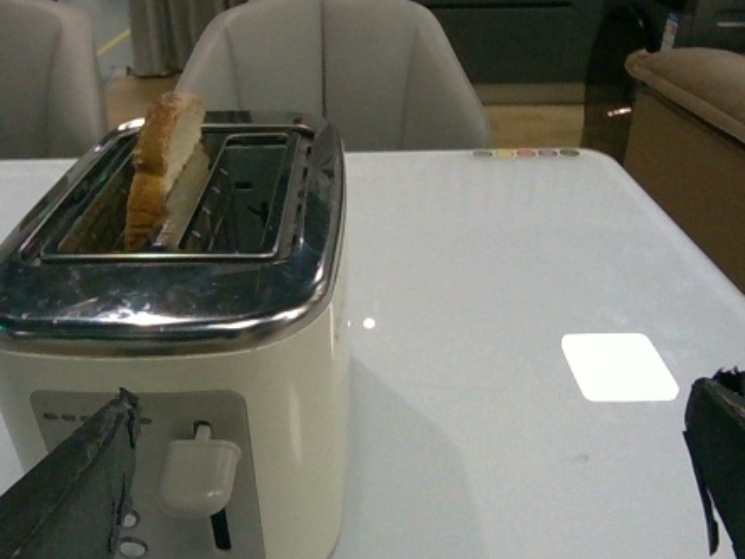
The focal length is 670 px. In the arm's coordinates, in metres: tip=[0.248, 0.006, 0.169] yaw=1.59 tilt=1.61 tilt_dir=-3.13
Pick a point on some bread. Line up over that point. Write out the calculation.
Bread: at (165, 150)
Spot straight below the gripper: below the picture
Error right in the picture ≈ -0.089 m
Error up in the picture ≈ 0.226 m
Picture right, in the arm's axes = (cos(yaw), sin(yaw)) = (cos(1.59), sin(1.59)) = (-0.019, 1.000)
Picture up, in the arm's axes = (-sin(yaw), cos(yaw)) = (-1.000, -0.019)
Move = error right × picture right + error up × picture up = -0.089 × (-0.019, 1.000) + 0.226 × (-1.000, -0.019) = (-0.224, -0.093) m
Goal = tip + move = (0.248, 0.006) + (-0.224, -0.093) = (0.024, -0.087) m
Length of the move = √((-0.224)² + (-0.093)²) = 0.243 m
Lined up before the move (within 0.02 m)? 0.243 ≥ 0.02, so no
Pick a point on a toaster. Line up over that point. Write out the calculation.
Toaster: at (179, 330)
Spot straight below the gripper: below the picture
Error right in the picture ≈ -0.065 m
Error up in the picture ≈ 0.121 m
Picture right, in the arm's axes = (cos(yaw), sin(yaw)) = (cos(1.59), sin(1.59)) = (-0.019, 1.000)
Picture up, in the arm's axes = (-sin(yaw), cos(yaw)) = (-1.000, -0.019)
Move = error right × picture right + error up × picture up = -0.065 × (-0.019, 1.000) + 0.121 × (-1.000, -0.019) = (-0.120, -0.067) m
Goal = tip + move = (0.248, 0.006) + (-0.120, -0.067) = (0.128, -0.061) m
Length of the move = √((-0.120)² + (-0.067)²) = 0.137 m
Lined up before the move (within 0.02 m)? 0.137 ≥ 0.02, so no
